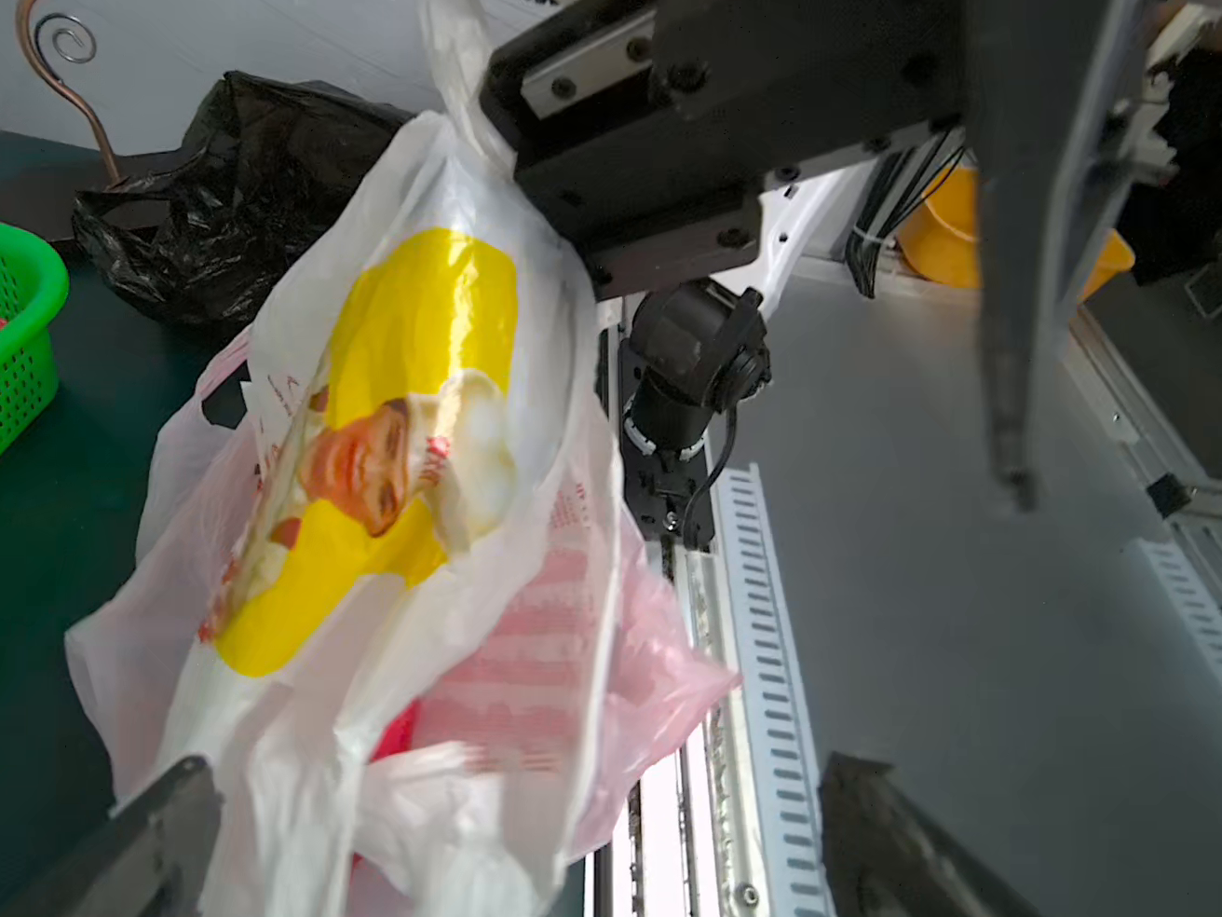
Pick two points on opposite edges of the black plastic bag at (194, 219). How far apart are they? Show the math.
Real span ≈ 20.3 cm
Edges: (126, 301), (310, 83)
Span in pixels = √((310 - 126)² + (301 - 83)²) = 285 px
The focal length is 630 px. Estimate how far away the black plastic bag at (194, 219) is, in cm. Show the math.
Distance from the camera = focal length × real span / span in pixels = 630 × 20.3 / 285 = 44.9 cm
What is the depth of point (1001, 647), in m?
0.462
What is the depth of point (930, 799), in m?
0.389
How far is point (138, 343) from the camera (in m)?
0.507
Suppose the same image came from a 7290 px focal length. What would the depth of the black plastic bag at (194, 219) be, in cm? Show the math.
Distance from the camera = focal length × real span / span in pixels = 7290 × 20.3 / 285 = 519.3 cm
